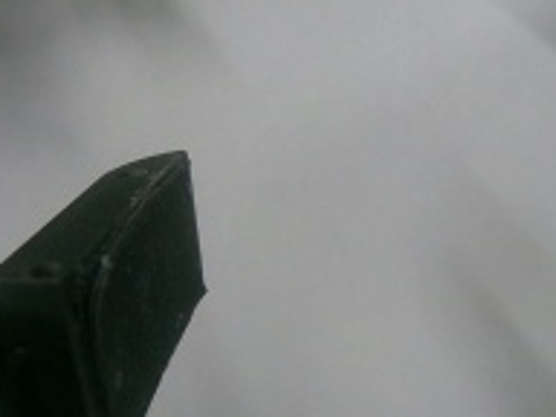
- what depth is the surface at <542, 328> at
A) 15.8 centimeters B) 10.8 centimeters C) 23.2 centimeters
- A
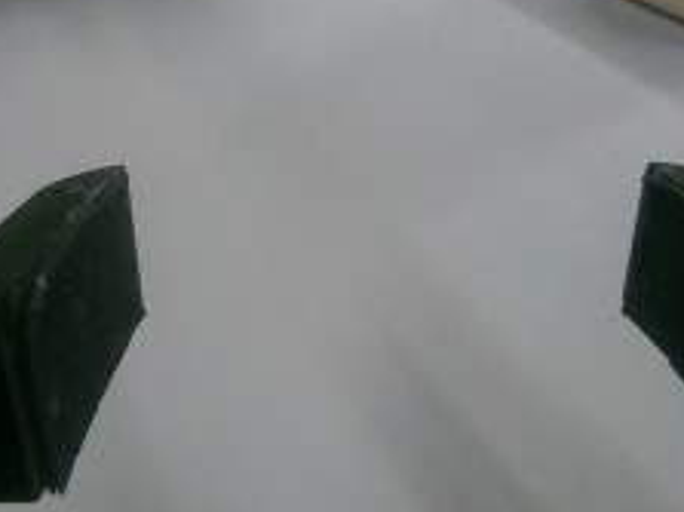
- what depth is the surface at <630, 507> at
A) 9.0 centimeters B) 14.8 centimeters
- B
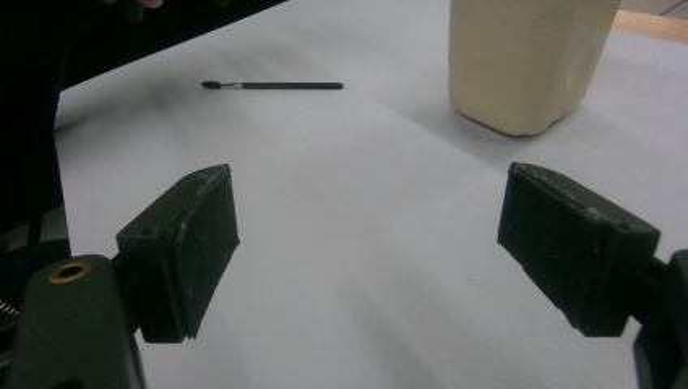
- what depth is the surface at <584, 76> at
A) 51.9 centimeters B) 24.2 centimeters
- B
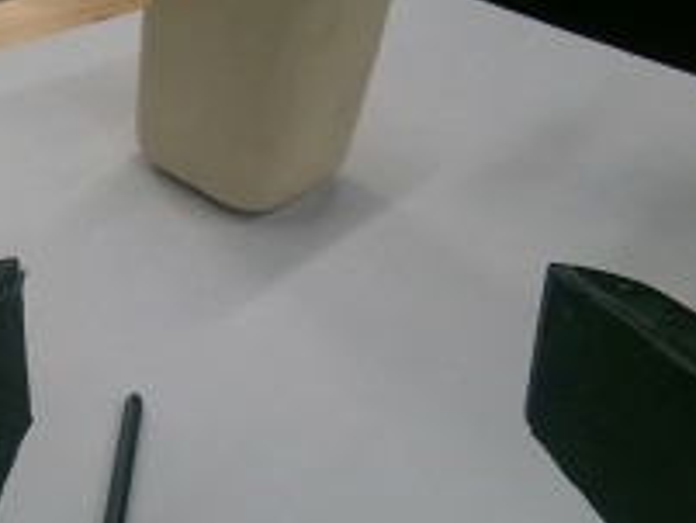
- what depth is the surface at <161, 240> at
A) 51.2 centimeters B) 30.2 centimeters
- B
